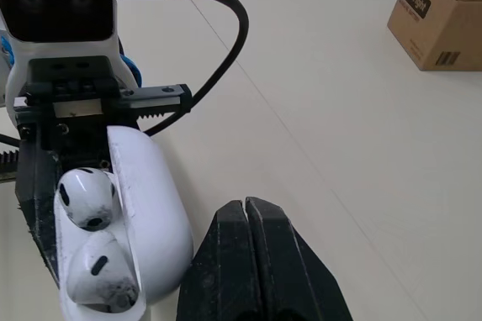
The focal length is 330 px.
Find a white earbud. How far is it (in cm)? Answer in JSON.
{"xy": [102, 278], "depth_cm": 6.9}
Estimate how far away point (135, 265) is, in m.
0.073
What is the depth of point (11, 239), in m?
0.272
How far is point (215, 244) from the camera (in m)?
0.070
